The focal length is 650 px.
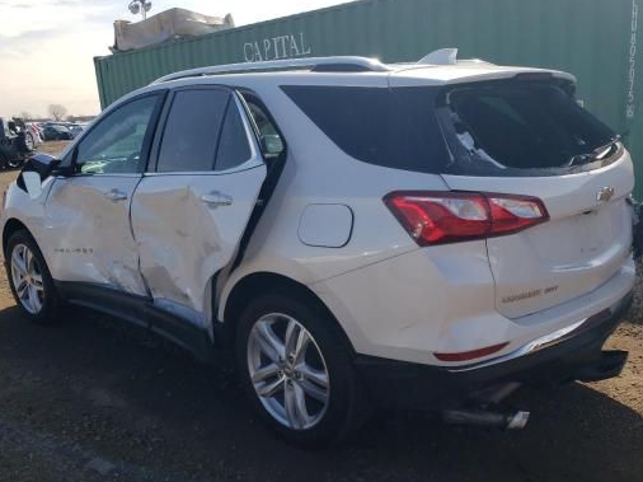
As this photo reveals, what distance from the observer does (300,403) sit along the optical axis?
2.92 meters

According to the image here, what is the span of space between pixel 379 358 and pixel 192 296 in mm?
1201

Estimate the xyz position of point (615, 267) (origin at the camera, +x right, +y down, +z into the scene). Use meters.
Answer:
(1.30, 0.12, 2.91)

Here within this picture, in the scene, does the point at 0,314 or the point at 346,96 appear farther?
the point at 0,314

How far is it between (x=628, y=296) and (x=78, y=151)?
3.37 m

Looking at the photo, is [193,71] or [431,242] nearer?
[431,242]

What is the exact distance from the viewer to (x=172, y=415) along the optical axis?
3366 millimetres

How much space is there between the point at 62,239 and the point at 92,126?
0.78 metres

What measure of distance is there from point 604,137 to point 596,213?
0.54m

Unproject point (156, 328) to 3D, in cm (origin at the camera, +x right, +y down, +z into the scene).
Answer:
(-93, 50, 363)

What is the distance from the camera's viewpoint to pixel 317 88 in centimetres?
289

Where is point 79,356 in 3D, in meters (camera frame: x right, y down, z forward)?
(-1.60, 0.76, 4.19)

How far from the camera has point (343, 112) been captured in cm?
276

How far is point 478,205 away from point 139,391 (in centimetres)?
230

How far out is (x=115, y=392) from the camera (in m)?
3.65

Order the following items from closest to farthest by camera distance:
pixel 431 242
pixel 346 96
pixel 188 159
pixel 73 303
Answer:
pixel 431 242 < pixel 346 96 < pixel 188 159 < pixel 73 303

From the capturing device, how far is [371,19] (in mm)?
8108

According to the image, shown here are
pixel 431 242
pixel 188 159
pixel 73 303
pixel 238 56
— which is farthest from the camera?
pixel 238 56

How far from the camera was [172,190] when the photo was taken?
10.9ft

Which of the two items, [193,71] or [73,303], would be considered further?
[73,303]

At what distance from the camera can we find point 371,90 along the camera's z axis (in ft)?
8.88

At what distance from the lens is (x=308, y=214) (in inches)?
105

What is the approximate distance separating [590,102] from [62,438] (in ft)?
19.4
